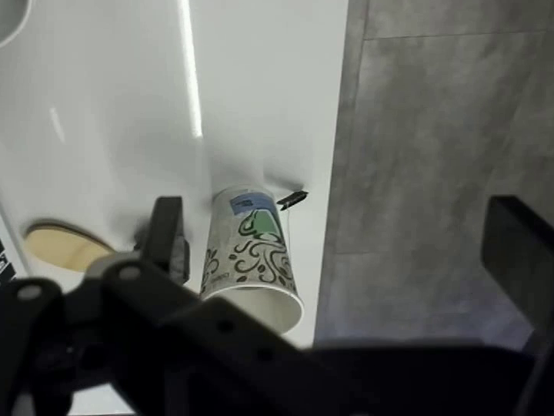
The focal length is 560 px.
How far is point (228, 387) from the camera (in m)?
0.081
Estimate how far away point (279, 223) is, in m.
0.496
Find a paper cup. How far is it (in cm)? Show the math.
Location: (248, 276)
Endpoints: (203, 274), (288, 252)
Span in the image = sqrt((288 - 203)**2 + (274 - 252)**2) = 88 px
True span ~ 7.1 cm
Depth = focal length * true span / span in the image = 560 * 7.1 / 88 = 45.2 cm
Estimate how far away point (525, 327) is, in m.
2.458
